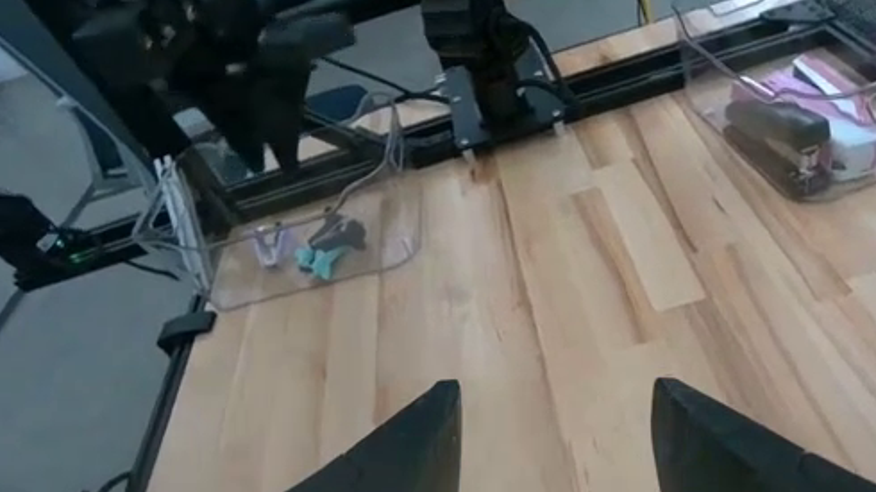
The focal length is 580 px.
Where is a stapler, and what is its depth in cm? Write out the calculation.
Pixel: (774, 131)
Opposite edges: (746, 101), (830, 181)
Span in pixels = √((830 - 746)² + (181 - 101)²) = 116 px
Real span ≈ 10.5 cm
Distance = focal length × real span / span in pixels = 580 × 10.5 / 116 = 52.5 cm
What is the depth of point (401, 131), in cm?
66.8
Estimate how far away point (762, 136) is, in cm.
51.8
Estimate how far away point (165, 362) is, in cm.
63.2
